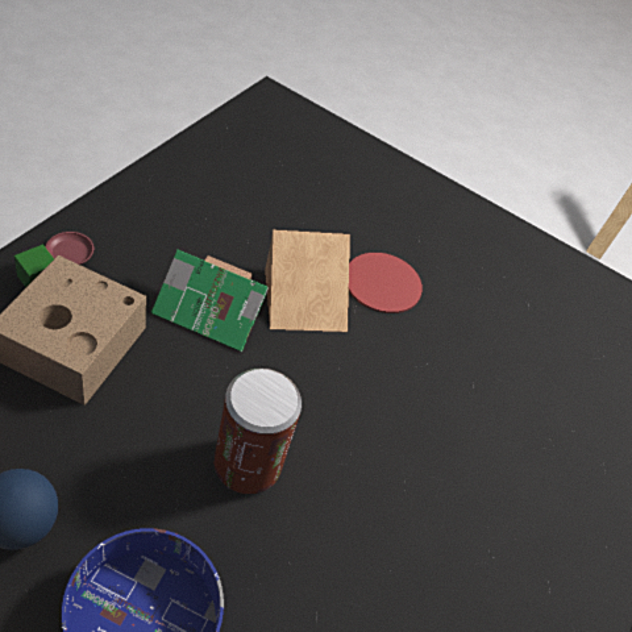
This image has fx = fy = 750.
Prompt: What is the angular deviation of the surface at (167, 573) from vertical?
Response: 90 degrees

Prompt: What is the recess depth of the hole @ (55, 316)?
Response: 2.3 cm

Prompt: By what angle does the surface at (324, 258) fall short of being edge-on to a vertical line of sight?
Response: 53 degrees

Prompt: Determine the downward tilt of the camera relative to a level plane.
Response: 49 degrees

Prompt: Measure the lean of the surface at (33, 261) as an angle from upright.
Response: 90 degrees

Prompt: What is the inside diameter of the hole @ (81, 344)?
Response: 3.0 cm

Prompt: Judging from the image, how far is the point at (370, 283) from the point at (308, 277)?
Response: 9.4 cm

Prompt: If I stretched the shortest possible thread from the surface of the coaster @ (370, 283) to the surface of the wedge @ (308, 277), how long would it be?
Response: 0.8 cm

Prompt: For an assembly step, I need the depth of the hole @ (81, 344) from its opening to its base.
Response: 0.6 cm

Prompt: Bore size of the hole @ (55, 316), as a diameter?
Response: 3.2 cm

